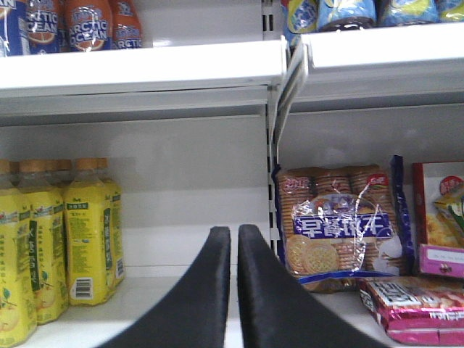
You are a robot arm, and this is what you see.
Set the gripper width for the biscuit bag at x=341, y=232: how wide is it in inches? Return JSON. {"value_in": 6.7}
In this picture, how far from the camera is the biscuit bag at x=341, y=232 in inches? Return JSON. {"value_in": 20.9}
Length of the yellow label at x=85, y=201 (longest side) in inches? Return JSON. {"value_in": 6.9}
